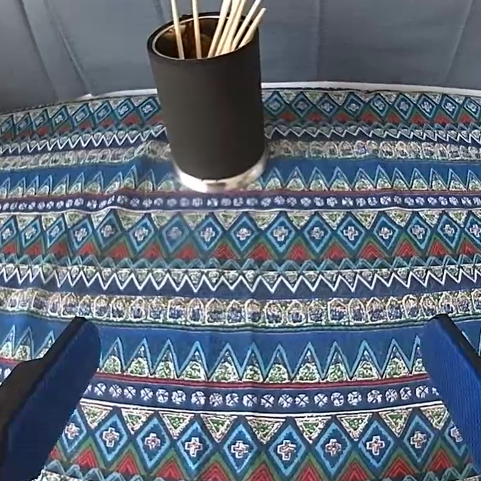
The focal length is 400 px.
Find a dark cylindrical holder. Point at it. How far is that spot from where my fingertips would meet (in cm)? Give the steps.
Where the fingertips would meet: at (259, 318), depth ≈ 12.9 cm
Dark cylindrical holder: at (211, 99), depth ≈ 35.9 cm
Forward = object depth − fingertip depth = 35.9 − 12.9 = 23.0 cm
Right of the fingertips ≈ -4.2 cm
Down from the fingertips ≈ -13.7 cm
Straight-line distance = √(forward² + right² + down²) = √(23.0² + (-4.2)² + (-13.7)²) = 27.1 cm
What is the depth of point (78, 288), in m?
0.371
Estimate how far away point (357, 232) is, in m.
0.402
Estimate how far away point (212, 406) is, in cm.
30.0
